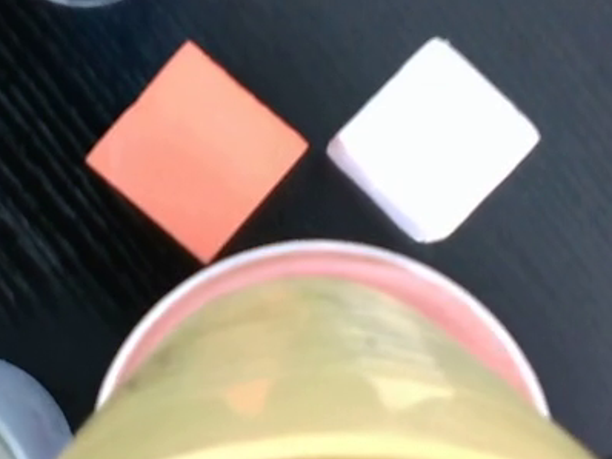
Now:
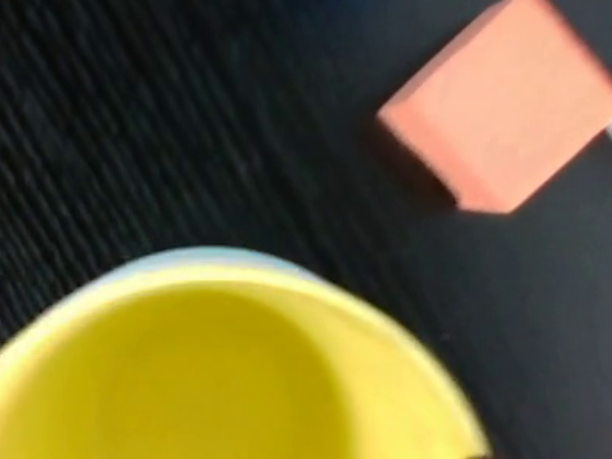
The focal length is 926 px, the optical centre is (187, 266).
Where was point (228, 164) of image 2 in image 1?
out of view
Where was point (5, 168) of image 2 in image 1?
out of view
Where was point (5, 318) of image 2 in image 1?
out of view
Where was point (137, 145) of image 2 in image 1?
out of view
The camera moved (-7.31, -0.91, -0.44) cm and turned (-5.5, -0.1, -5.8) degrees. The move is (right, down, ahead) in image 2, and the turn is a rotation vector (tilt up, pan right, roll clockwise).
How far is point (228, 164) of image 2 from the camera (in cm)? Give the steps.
In image 1: out of view, so can't triangulate
Depth by eye ≈ 26.4 cm
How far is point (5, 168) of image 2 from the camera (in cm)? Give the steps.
In image 1: out of view, so can't triangulate
Depth by eye ≈ 26.5 cm
